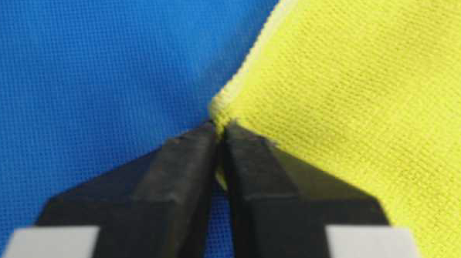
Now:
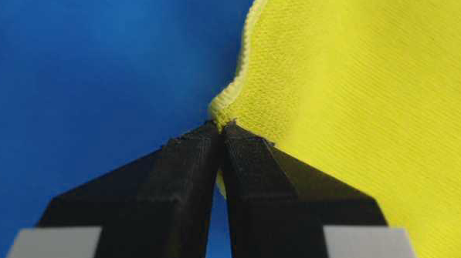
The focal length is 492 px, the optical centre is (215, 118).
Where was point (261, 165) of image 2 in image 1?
on the gripper
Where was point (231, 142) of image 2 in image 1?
on the gripper
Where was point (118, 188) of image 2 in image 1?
on the gripper
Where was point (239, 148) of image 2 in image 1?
on the gripper
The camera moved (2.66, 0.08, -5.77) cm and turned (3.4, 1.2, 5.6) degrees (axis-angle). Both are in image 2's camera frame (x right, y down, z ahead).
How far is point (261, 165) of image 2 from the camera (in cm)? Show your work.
In image 1: it moves with the camera, so can't triangulate
Estimated depth: about 10.3 cm
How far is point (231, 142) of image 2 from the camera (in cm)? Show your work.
In image 1: it moves with the camera, so can't triangulate
Estimated depth: about 13.0 cm
